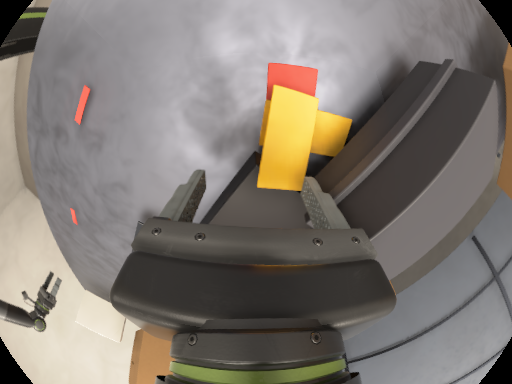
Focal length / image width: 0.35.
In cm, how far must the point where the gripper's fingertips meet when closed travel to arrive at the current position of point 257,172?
1.2

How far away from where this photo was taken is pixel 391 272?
0.493ft

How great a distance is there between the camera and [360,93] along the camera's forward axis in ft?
0.500

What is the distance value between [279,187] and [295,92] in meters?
0.096

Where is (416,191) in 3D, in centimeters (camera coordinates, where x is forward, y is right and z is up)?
(8.2, 10.5, 0.0)

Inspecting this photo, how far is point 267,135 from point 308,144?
4.4 cm

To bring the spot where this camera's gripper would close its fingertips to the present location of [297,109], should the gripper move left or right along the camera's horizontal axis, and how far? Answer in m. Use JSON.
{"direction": "right", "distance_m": 0.041}

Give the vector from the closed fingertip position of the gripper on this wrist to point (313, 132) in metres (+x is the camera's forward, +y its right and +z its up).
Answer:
(0.002, 0.059, 0.051)

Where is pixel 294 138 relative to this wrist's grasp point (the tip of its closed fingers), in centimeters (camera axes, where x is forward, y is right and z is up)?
(-0.1, 3.8, 4.2)

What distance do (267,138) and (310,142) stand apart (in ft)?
0.151

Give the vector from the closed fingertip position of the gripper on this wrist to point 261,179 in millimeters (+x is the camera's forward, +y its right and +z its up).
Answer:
(5, 6, 3)

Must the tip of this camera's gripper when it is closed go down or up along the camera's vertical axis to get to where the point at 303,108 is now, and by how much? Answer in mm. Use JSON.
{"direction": "up", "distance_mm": 72}

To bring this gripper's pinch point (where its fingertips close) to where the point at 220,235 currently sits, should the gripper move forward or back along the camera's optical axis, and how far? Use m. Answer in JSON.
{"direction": "back", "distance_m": 0.092}

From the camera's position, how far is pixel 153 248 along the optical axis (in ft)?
0.198

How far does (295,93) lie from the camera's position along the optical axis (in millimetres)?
148

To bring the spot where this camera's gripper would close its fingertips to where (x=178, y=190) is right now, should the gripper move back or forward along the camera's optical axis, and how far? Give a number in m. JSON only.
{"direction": "back", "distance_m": 0.042}

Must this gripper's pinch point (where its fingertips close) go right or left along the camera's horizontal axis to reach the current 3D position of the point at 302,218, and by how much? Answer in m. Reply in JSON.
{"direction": "right", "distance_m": 0.059}

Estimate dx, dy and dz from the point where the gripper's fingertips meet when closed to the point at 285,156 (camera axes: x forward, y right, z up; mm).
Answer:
(3, 30, 25)

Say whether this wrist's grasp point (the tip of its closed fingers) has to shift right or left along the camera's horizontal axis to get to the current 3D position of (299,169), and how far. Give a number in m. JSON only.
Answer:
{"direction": "right", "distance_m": 0.045}

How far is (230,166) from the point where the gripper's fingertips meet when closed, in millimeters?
54
